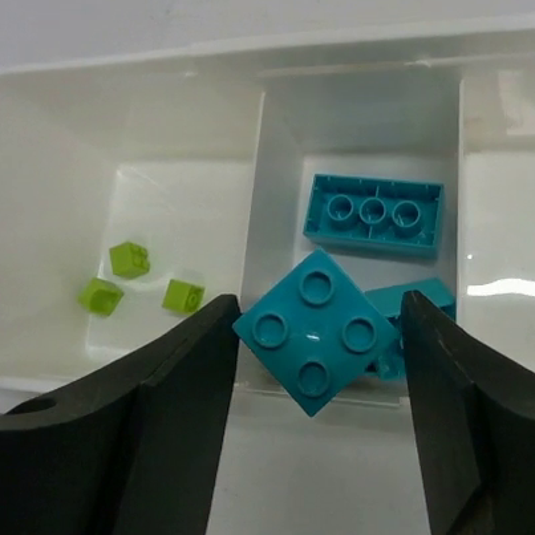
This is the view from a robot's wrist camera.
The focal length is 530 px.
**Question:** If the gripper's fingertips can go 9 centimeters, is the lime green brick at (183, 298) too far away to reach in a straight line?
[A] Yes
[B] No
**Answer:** A

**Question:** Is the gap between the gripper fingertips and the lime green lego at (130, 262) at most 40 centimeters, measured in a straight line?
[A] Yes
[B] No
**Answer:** A

